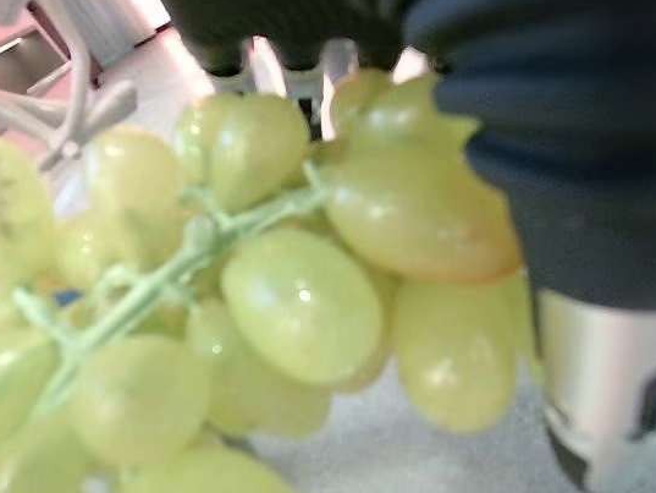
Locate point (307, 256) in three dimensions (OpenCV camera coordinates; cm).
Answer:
(-0.4, 0.2, 7.4)

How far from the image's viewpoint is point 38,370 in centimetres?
7.6

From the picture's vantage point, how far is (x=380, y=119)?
2.94 inches

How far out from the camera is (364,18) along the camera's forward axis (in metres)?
0.063

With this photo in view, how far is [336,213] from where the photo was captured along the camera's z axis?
0.250ft

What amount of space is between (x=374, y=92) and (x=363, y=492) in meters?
0.096

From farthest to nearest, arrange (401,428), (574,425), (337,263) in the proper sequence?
(401,428) > (337,263) > (574,425)

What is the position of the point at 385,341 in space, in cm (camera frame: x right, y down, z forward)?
(1.3, 2.1, 8.5)

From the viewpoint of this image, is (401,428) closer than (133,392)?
No

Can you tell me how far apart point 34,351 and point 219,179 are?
0.050 m

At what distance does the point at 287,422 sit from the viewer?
87mm

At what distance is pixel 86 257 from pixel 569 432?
9.1cm

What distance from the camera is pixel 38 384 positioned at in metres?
0.076

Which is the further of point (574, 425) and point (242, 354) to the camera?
point (242, 354)

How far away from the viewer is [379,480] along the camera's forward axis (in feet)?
0.313

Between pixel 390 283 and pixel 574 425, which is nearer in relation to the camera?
pixel 574 425

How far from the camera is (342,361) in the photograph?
0.072m

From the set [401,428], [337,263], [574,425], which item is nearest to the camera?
[574,425]

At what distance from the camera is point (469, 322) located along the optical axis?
0.259 ft

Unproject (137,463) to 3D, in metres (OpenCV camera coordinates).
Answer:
(-0.038, 0.043, 0.075)

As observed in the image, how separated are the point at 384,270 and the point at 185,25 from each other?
0.057 metres

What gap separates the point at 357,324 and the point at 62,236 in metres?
0.064
